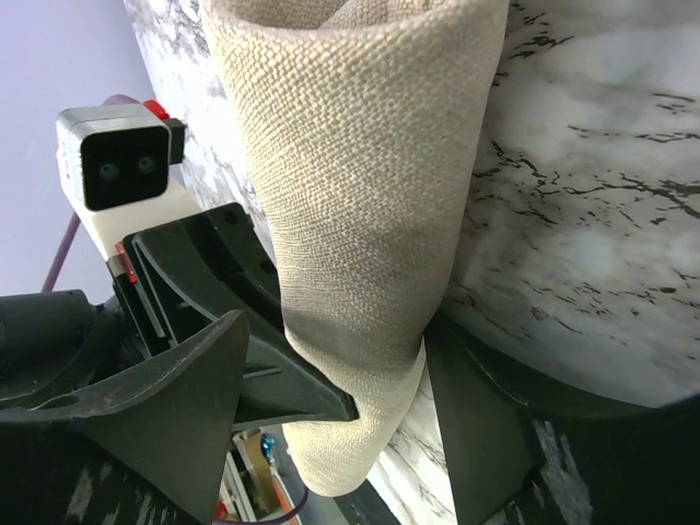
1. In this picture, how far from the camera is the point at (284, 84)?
77 millimetres
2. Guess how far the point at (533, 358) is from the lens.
115 millimetres
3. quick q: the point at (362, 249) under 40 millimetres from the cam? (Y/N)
N
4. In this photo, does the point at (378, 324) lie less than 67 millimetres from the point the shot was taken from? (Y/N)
N
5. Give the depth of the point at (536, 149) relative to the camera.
91 millimetres
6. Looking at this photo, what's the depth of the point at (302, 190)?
94 millimetres
